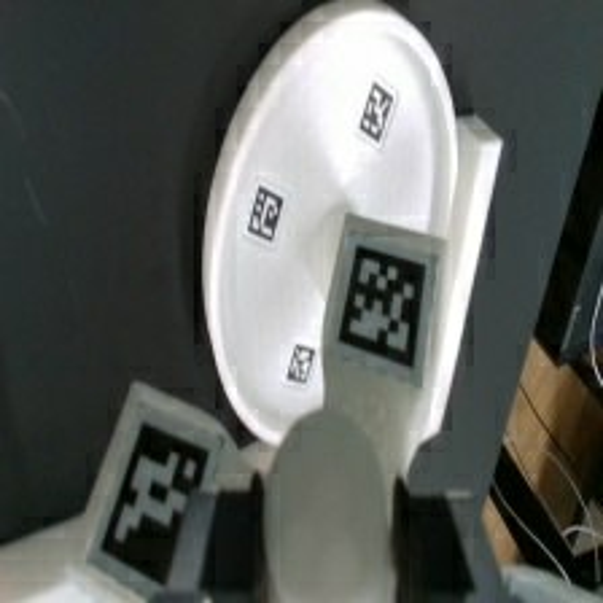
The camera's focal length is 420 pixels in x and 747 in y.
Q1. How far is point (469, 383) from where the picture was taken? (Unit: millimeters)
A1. 458 mm.

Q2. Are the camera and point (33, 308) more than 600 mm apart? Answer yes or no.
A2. No.

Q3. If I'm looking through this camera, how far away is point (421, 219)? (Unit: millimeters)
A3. 347 mm.

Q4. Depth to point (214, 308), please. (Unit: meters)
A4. 0.275 m.

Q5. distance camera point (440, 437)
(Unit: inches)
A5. 18.4 in.

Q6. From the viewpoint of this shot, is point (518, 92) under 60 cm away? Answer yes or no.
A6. Yes.

